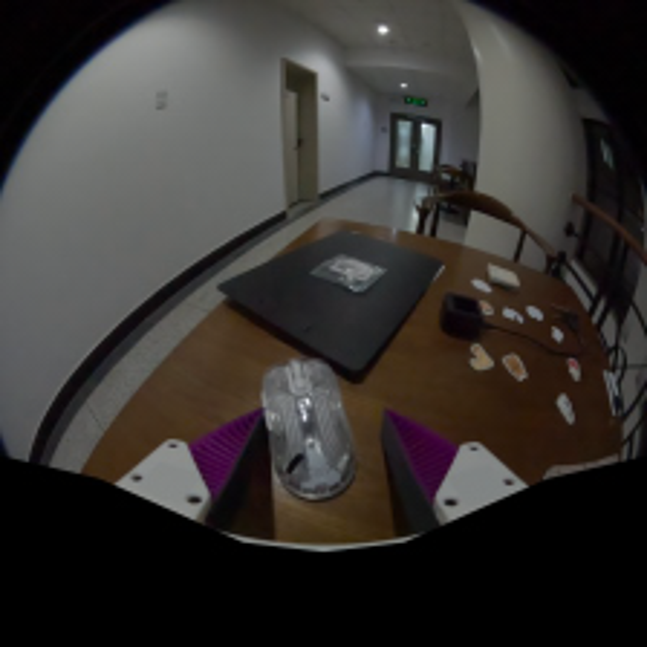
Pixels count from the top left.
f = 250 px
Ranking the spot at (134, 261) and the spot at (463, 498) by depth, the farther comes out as the spot at (134, 261).
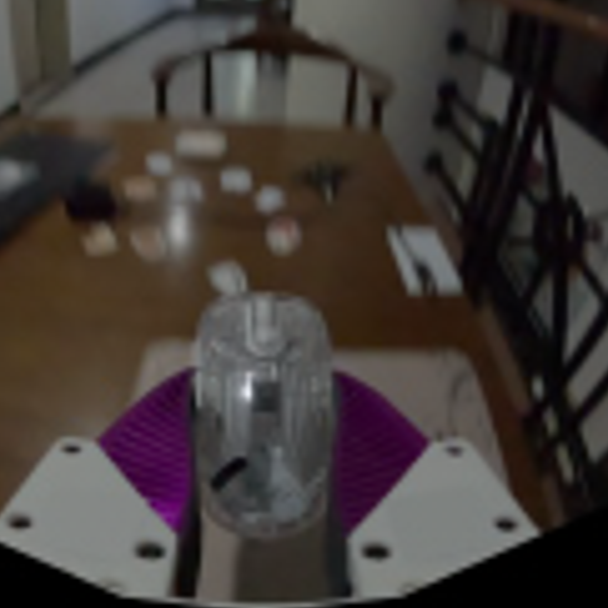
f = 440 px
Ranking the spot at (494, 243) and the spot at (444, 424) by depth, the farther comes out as the spot at (494, 243).
